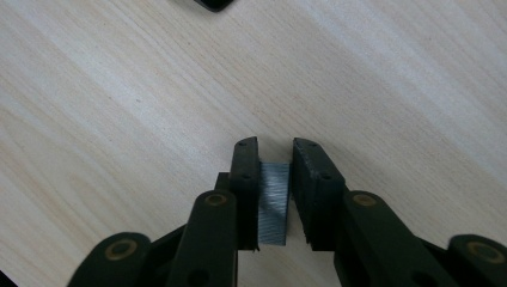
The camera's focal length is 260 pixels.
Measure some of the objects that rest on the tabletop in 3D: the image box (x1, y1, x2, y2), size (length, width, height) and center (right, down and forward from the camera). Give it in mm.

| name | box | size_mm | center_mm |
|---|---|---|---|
| black plastic object | [291, 139, 348, 251] | [37, 17, 27] | [23, 18, 98] |

